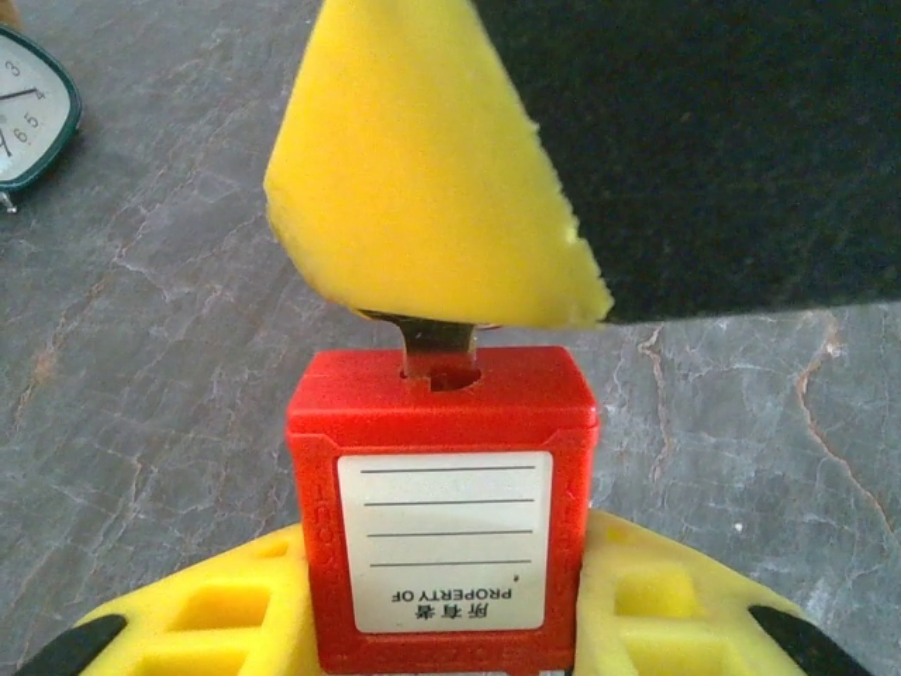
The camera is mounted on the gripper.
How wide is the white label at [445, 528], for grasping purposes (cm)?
About 2.5 centimeters, judging by the image.
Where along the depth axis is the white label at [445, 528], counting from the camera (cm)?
That's 7.0 centimeters.
